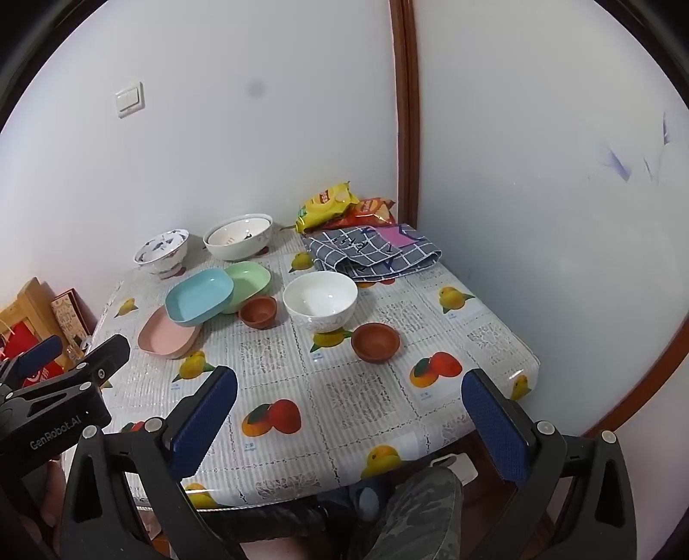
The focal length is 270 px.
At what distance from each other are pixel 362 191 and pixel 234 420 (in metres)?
0.741

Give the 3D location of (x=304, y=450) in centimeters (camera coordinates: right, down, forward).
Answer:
(-5.7, 19.4, 28.4)

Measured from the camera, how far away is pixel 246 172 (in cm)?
66.2

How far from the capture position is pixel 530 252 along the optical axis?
0.455m

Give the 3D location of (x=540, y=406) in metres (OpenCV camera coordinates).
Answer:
(0.456, 0.270, 0.473)

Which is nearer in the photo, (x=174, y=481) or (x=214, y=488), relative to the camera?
(x=174, y=481)

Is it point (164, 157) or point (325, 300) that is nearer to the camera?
point (325, 300)

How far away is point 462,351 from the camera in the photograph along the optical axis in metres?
0.392

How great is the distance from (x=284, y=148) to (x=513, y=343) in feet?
2.412

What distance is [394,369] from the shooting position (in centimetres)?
37.7

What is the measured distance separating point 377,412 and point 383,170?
73.1 centimetres

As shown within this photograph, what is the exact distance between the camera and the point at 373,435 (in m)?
0.299

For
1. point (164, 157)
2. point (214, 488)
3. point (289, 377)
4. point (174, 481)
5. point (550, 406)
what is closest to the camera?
point (174, 481)

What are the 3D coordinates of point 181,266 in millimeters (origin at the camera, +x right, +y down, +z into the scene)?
(-478, -76, 639)

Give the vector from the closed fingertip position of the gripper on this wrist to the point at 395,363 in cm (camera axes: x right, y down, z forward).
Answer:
(6.7, 6.8, 25.5)

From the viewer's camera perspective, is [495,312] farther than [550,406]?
Yes

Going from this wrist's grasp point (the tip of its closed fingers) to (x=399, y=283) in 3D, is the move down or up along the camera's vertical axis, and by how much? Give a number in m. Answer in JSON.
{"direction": "up", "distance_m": 0.057}

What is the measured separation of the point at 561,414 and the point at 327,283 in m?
0.593

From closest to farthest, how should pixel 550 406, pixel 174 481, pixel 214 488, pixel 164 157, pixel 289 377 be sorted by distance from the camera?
pixel 174 481, pixel 214 488, pixel 289 377, pixel 550 406, pixel 164 157

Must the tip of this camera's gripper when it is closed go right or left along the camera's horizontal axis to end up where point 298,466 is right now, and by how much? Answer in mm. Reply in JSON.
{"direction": "left", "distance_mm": 64}

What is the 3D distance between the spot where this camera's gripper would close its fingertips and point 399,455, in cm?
23.3

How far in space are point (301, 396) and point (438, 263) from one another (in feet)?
1.373

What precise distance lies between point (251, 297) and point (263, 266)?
14.7 cm

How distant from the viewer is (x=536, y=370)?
35.6 cm

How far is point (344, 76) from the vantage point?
1.894 ft

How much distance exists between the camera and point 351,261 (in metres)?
0.558

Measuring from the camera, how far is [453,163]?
0.604 m
